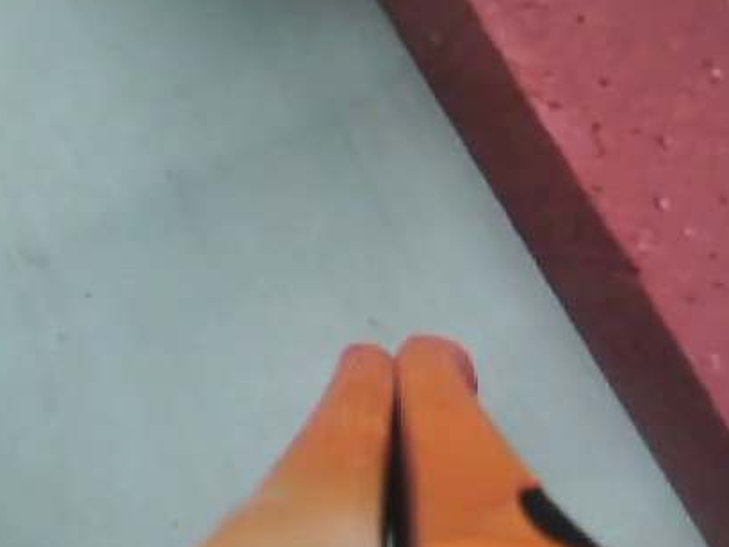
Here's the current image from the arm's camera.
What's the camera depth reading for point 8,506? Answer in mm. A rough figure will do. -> 155mm
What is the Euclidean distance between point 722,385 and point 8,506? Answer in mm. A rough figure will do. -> 115mm
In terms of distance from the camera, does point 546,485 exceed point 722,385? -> yes
